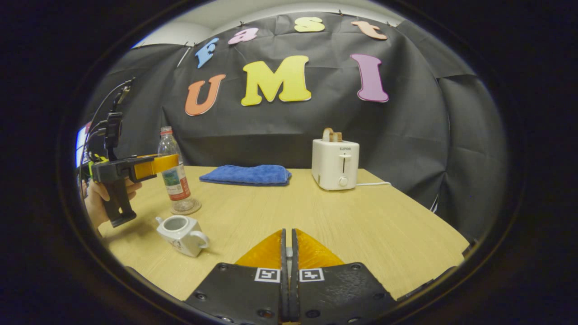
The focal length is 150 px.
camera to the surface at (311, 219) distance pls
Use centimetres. 29.6 centimetres.
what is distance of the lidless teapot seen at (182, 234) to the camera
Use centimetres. 13.9 centimetres.
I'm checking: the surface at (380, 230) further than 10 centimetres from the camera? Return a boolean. True
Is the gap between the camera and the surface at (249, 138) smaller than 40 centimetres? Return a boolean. False
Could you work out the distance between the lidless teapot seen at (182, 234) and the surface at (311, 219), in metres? 0.254 metres.
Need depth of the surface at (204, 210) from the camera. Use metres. 0.308 metres.
